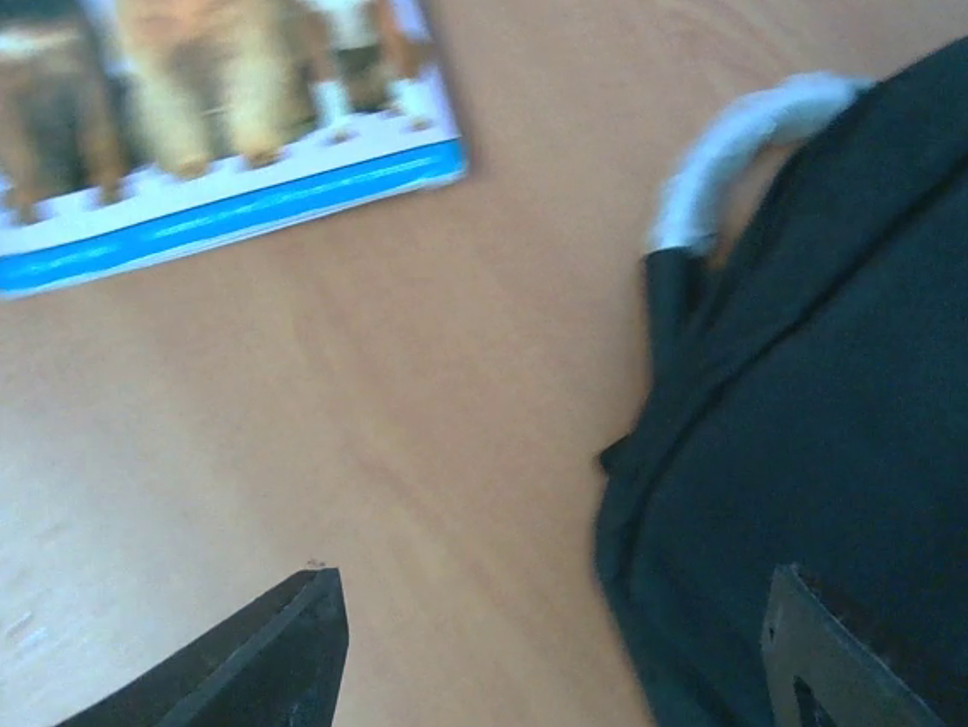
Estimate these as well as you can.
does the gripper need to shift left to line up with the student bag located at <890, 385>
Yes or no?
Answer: no
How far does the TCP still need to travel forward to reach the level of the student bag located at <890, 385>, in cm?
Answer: 9 cm
